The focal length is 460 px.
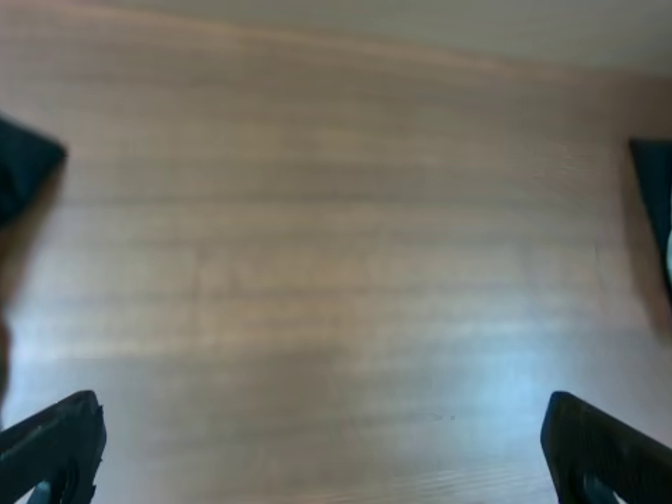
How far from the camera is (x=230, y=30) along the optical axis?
52.5cm

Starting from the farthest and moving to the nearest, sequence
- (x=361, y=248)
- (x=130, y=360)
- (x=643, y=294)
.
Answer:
(x=643, y=294), (x=361, y=248), (x=130, y=360)

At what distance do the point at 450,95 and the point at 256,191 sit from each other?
0.292 metres

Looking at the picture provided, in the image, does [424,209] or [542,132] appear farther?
[542,132]

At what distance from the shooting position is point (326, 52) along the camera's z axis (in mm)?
554

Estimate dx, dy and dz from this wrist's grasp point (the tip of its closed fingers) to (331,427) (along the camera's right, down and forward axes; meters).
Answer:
(-0.002, 0.128, 0.322)

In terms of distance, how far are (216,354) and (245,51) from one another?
34.4 cm

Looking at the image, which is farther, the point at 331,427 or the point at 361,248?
the point at 361,248

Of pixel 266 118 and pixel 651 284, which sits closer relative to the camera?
pixel 266 118

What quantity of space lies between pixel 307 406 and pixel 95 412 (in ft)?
1.131

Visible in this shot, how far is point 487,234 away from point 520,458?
24.2cm

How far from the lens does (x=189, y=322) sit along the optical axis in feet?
1.349

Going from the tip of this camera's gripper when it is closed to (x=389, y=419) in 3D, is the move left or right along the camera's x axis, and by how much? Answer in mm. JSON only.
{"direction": "right", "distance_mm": 54}

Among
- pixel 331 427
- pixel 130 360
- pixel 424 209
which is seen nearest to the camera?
pixel 130 360

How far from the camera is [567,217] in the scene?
579 mm

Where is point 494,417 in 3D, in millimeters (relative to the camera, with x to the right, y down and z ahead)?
(162, 170, 465)

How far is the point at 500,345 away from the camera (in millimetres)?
494

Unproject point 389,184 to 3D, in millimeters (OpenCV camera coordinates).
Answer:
(61, -77, 520)

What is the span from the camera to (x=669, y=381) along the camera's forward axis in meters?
0.543

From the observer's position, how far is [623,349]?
0.539 meters

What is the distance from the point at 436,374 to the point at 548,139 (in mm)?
364

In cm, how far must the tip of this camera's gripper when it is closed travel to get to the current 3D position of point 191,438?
33.5

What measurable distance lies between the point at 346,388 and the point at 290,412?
58 millimetres

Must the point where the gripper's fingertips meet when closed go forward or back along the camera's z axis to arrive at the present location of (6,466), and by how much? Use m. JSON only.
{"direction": "back", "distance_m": 0.029}

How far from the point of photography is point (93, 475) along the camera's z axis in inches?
3.50

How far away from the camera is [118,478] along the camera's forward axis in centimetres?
35.8

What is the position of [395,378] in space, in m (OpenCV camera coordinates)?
(0.058, 0.125, 0.449)
